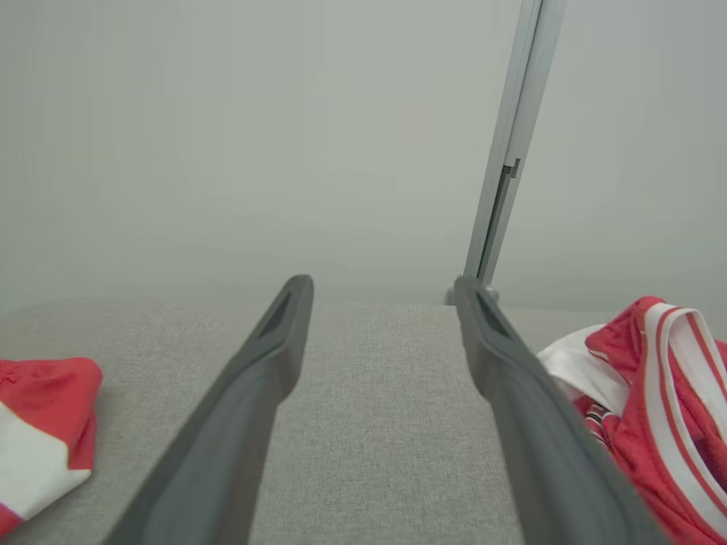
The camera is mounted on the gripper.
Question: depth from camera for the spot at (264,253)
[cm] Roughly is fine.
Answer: Its depth is about 73 cm.

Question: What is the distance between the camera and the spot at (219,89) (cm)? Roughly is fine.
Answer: Roughly 59 cm from the viewpoint.

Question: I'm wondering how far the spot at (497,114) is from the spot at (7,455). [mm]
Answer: Best guess: 680 mm.

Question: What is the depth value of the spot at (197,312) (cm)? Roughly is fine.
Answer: Looks like 42 cm.

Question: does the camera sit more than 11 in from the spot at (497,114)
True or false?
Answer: True.

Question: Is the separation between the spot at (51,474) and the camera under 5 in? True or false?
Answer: False.

